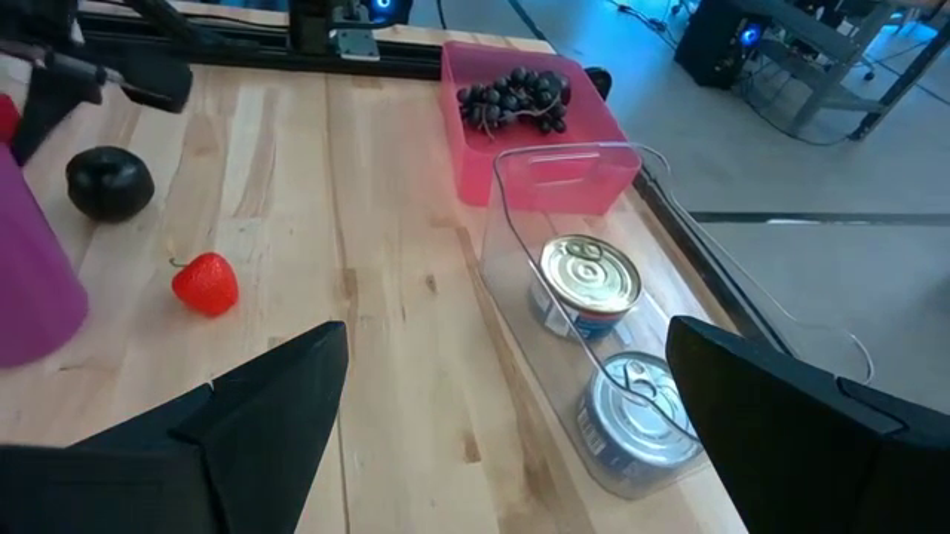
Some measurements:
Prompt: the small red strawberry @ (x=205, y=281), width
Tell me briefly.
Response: Maybe 4 cm.

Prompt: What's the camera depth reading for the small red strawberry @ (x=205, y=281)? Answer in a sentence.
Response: It's roughly 33 cm from the lens.

